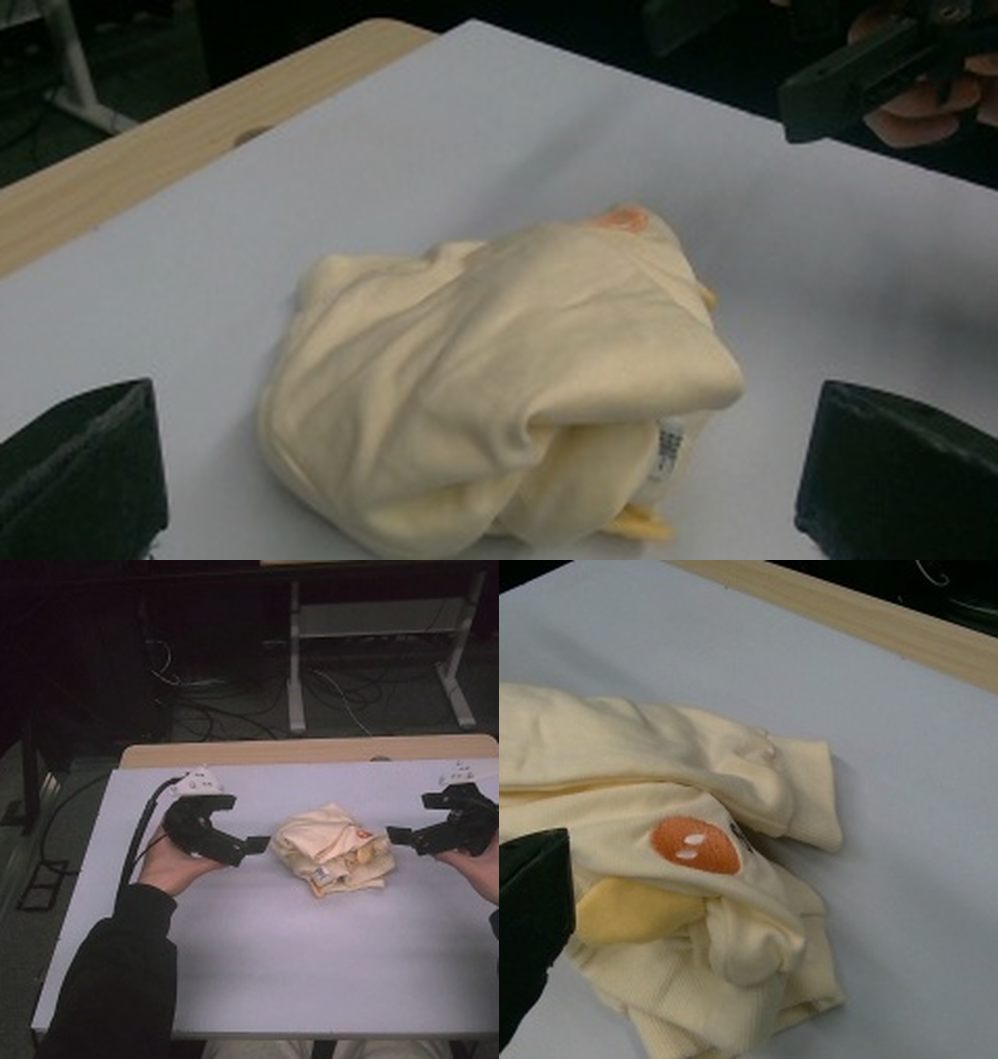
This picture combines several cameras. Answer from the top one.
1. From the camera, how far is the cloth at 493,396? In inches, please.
6.4 inches
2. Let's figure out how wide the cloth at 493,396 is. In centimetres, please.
14.9 centimetres
